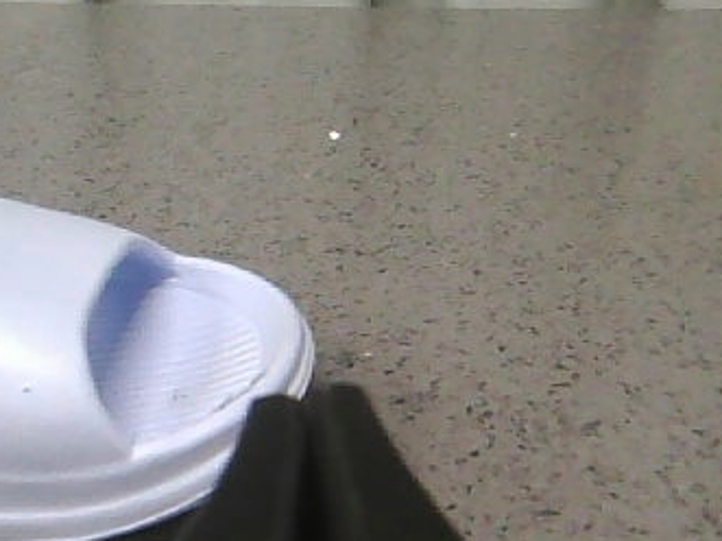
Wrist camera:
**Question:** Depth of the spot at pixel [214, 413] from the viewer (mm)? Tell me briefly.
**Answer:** Roughly 229 mm from the viewpoint.

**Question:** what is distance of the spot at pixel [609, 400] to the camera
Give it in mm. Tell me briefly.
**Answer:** Looks like 277 mm.

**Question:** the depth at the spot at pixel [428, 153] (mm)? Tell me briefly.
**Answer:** Depth: 419 mm.

